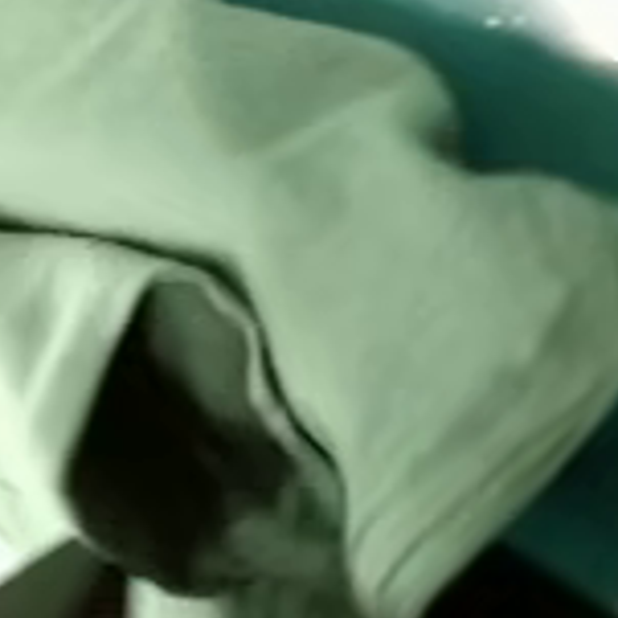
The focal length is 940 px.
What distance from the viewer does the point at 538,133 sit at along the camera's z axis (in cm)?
15.6

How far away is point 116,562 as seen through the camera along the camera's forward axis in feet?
0.439

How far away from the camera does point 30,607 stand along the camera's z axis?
0.113m

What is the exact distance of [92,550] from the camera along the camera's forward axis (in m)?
0.133

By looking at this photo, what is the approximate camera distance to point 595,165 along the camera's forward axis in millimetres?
152

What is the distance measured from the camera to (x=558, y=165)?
15.5 cm

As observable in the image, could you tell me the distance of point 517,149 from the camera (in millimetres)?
159

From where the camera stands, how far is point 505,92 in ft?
0.517

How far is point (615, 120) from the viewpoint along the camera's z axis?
14.8cm
